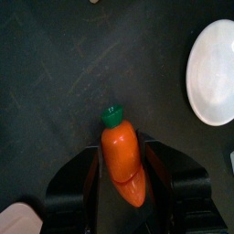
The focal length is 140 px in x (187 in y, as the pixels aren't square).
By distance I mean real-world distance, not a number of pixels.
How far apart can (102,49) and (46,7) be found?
0.211ft

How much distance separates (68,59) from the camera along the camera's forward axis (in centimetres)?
15.5

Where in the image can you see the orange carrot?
(125, 165)

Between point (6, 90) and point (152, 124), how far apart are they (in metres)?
0.17

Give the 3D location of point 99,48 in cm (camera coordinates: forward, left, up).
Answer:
(15.8, 1.9, 5.8)

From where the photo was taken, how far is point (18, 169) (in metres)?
0.16

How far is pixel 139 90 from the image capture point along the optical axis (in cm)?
17.3

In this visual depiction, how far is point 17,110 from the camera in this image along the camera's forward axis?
155mm

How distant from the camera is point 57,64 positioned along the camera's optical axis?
154 millimetres

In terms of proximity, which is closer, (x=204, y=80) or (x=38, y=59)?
(x=38, y=59)

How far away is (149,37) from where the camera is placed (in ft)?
0.54

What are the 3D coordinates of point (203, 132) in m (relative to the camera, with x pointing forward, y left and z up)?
(0.199, -0.120, -0.015)

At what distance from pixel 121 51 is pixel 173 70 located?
0.222 feet

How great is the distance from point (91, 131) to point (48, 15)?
0.334 ft

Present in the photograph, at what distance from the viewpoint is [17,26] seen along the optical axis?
0.471 feet

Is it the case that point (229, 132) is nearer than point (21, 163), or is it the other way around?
point (21, 163)

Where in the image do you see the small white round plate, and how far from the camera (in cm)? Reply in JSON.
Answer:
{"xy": [215, 71], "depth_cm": 18.9}

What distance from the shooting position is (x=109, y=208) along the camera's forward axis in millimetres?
192
